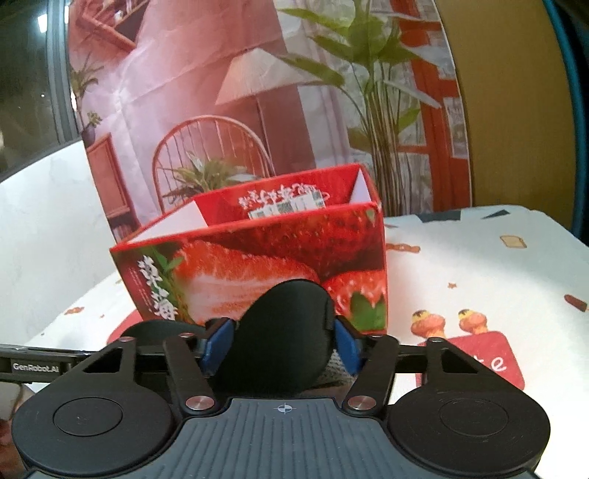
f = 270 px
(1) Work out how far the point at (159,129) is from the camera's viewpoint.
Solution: About 71.2 centimetres.
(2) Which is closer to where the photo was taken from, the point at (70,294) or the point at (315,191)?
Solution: The point at (315,191).
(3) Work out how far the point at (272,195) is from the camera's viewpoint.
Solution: About 44.4 centimetres.
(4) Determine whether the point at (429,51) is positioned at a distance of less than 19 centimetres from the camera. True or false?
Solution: False.
